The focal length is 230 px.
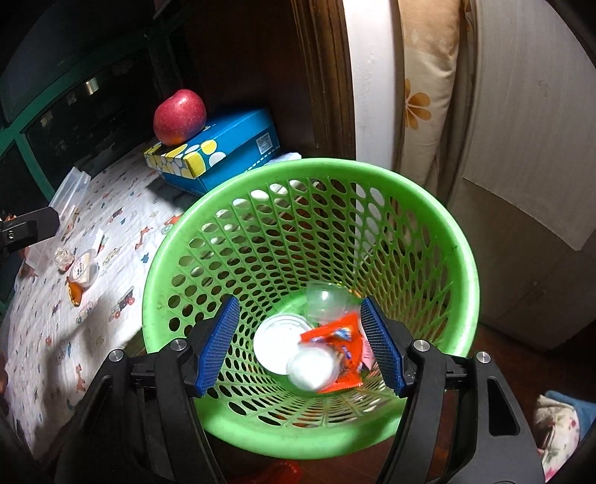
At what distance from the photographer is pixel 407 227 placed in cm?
21.3

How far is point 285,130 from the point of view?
33.1cm

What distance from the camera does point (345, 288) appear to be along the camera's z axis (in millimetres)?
355

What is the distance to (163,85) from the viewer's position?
62.3 cm

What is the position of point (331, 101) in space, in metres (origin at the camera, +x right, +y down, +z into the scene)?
(0.044, -0.192, 0.275)

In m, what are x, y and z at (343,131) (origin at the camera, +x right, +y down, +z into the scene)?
(0.066, -0.167, 0.321)

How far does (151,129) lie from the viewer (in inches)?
27.03

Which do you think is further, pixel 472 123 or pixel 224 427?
pixel 472 123

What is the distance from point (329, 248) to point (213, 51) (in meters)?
0.404

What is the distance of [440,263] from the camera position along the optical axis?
0.166 m

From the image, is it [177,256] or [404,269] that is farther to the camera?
[404,269]

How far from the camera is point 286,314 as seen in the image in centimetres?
34.0

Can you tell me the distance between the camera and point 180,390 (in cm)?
4.9

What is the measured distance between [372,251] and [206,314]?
0.215m

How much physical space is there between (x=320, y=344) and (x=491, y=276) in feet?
1.775

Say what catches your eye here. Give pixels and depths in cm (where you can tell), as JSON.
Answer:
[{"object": "cabinet", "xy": [522, 185]}, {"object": "clear cup", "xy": [324, 302]}, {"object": "basket", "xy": [308, 167], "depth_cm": 24.8}, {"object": "white cup", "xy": [311, 368]}, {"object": "white lid", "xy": [275, 346], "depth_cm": 30.0}, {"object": "orange wrapper", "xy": [343, 342], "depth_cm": 28.6}]

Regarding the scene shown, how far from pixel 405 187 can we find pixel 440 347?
14.6cm

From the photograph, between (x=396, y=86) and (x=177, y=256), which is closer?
(x=177, y=256)
